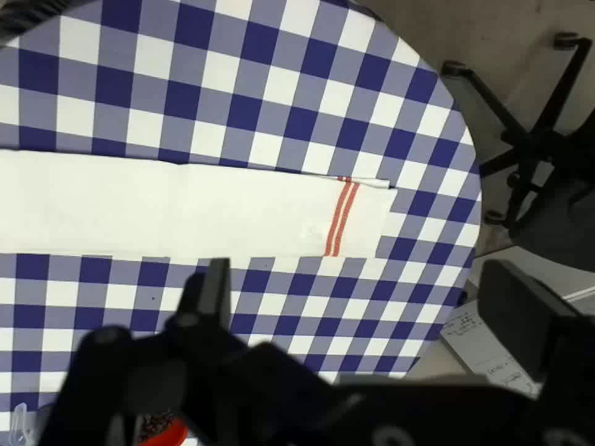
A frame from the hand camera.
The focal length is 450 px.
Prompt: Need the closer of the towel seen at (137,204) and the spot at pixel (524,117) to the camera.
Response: towel seen at (137,204)

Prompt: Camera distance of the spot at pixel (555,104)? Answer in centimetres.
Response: 157.7

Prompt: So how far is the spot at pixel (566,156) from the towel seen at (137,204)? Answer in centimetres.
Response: 109.8

